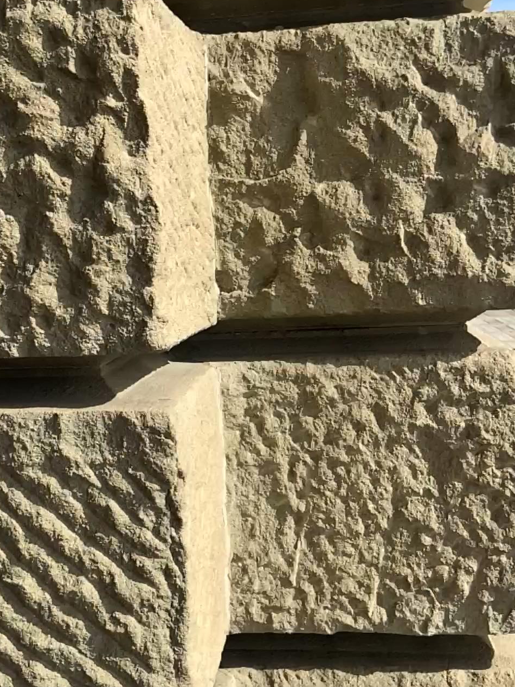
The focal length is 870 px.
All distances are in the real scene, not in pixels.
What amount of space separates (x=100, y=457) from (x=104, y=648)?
239 millimetres

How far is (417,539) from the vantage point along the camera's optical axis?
1.38 metres

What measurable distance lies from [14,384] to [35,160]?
0.29 meters

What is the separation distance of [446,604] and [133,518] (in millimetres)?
601

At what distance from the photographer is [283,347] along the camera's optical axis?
141 cm

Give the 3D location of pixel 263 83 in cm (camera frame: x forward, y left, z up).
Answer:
(132, -1, 40)

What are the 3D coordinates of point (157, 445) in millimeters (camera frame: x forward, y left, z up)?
(1028, 118, -121)

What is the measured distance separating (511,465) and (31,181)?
827 millimetres

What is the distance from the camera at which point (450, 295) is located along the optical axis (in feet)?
4.37

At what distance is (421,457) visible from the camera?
1372 mm

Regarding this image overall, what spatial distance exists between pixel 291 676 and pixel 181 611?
0.43 meters

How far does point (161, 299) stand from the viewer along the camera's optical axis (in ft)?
3.42

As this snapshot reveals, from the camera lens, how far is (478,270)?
4.32ft

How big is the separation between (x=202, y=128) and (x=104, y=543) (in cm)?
55

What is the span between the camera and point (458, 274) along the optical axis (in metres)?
1.32

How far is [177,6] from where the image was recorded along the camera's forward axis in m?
1.28

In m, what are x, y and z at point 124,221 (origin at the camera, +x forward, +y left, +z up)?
(0.99, 0.15, 0.14)

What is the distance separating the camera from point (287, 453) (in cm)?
139
